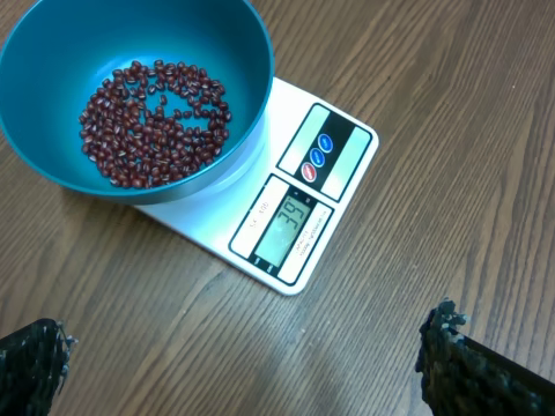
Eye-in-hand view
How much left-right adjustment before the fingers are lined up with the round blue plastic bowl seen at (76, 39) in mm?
Left 120 millimeters

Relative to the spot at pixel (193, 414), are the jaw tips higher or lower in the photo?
Higher

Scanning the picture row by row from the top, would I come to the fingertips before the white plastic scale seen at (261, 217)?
No

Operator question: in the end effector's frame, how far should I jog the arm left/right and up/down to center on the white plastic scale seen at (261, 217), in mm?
Right 12 millimeters / down 56 millimeters

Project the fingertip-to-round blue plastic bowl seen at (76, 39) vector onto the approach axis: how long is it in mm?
220 millimeters

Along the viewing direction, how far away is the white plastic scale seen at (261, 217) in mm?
277 millimeters

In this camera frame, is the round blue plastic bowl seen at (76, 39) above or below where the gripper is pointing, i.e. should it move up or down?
Up

